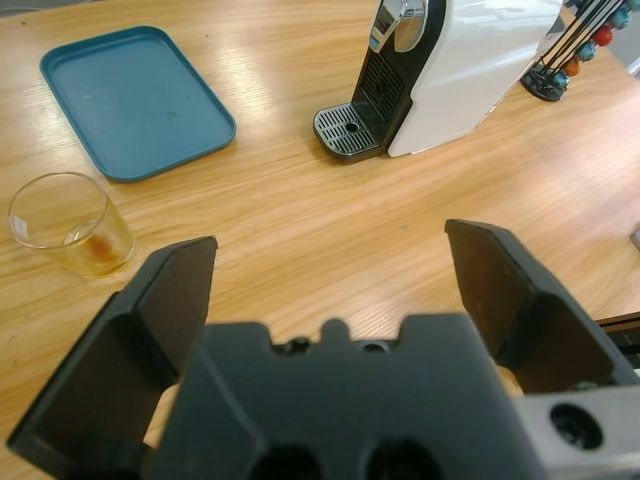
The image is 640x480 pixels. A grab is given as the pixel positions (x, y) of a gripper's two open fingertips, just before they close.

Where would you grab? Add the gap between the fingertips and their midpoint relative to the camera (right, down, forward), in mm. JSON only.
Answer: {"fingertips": [[22, 254], [110, 188]], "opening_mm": 90, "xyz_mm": [-232, -36, 264]}

